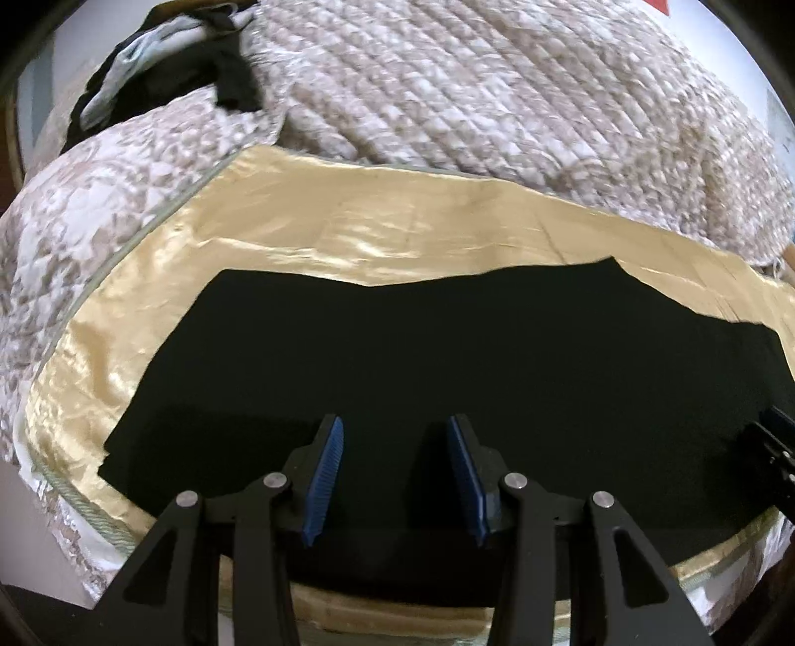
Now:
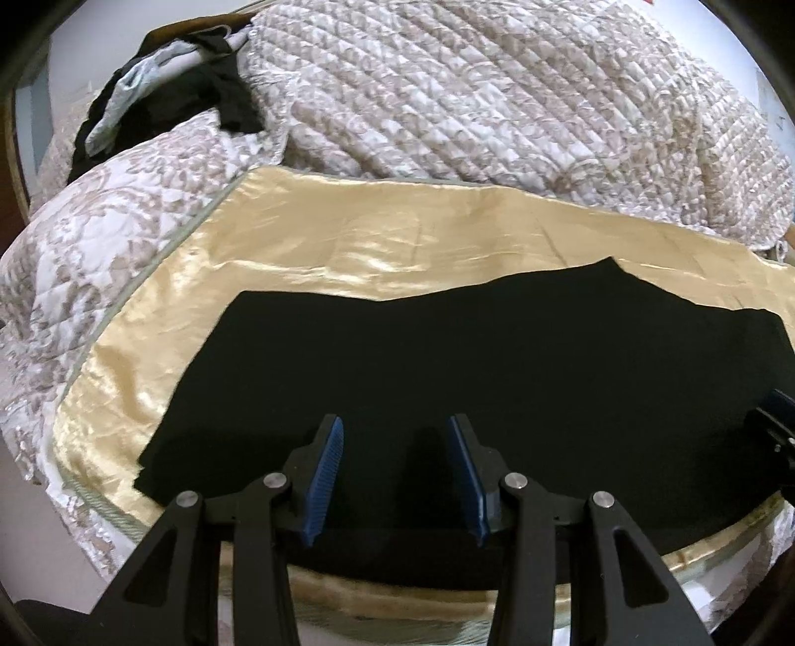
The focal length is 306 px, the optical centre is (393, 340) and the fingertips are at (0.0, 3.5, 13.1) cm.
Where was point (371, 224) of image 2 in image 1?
[364, 208]
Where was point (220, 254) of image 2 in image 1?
[206, 231]
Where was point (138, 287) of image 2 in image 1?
[119, 262]
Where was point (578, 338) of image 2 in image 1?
[576, 338]
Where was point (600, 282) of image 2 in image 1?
[600, 282]
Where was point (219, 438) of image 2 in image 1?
[186, 425]
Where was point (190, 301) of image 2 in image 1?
[170, 279]
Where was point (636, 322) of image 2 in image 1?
[636, 325]
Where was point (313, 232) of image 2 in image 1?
[303, 213]
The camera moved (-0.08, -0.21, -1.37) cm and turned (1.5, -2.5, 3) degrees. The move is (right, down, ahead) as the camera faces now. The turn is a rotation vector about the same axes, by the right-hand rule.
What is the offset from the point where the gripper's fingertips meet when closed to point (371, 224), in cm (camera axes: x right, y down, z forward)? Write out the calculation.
Same point in image 1: (364, 208)
Lens distortion: small
Without the rotation = (364, 208) rotated by (-1.5, 2.5, -3) degrees = (371, 219)
Disparity in y = 219 - 224 = -5 px, too small to triangulate
Estimated depth ~ 31.0 cm
Right of the camera ~ -2.3 cm
Down from the camera ~ -12.4 cm
From the fingertips = (right, down, depth) - fingertips = (-2.3, -12.4, 31.0) - (0.0, 3.5, 13.1) = (-2.3, -15.9, 17.9) cm
Would closing now pinch that exact spot? no
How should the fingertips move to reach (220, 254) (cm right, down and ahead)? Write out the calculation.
Same point in image 1: (206, 231)
Lens distortion: too large to triangulate
Estimated depth ~ 26.4 cm
Right of the camera ~ -17.4 cm
Down from the camera ~ -8.7 cm
From the fingertips = (right, down, depth) - fingertips = (-17.4, -8.7, 26.4) - (0.0, 3.5, 13.1) = (-17.4, -12.2, 13.3) cm
Would closing now pinch that exact spot? no
